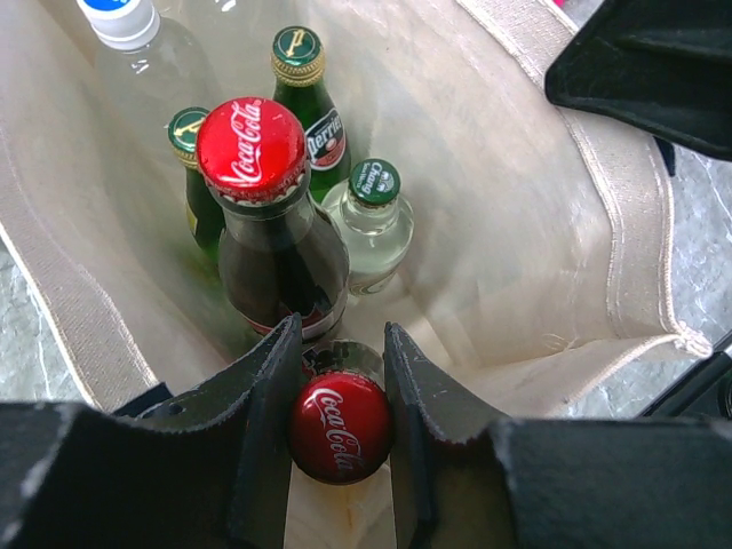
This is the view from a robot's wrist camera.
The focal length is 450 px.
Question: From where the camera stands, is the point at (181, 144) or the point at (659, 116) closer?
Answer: The point at (659, 116).

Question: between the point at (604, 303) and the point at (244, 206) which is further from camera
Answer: The point at (604, 303).

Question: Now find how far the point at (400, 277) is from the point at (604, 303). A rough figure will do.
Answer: Approximately 9 in.

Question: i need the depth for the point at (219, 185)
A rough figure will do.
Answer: Approximately 4 in.

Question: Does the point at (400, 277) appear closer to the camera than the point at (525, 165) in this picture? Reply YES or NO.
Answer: NO.

